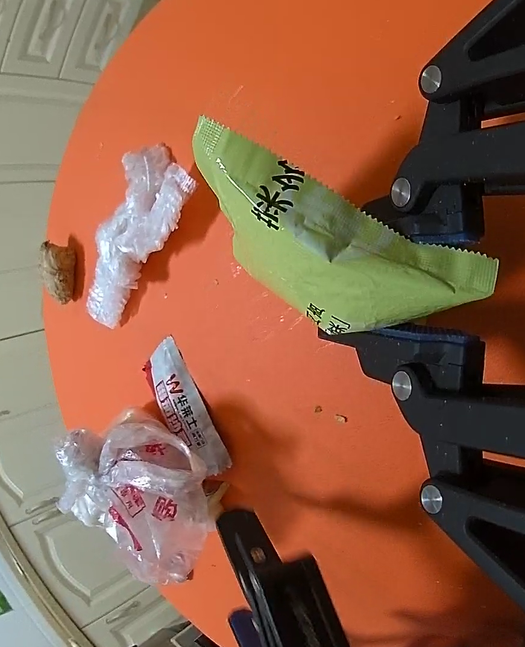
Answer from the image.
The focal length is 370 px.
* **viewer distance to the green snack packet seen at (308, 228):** 0.074 m
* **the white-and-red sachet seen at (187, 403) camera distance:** 0.188 m
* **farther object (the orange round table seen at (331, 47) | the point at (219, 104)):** The point at (219, 104)
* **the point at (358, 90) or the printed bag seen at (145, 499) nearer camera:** The point at (358, 90)
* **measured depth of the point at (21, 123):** 0.925 m
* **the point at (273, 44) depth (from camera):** 0.119 m
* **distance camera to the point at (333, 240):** 0.075 m
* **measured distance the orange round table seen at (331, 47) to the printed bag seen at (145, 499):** 0.197 m
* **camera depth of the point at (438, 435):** 0.070 m
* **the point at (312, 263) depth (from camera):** 0.080 m
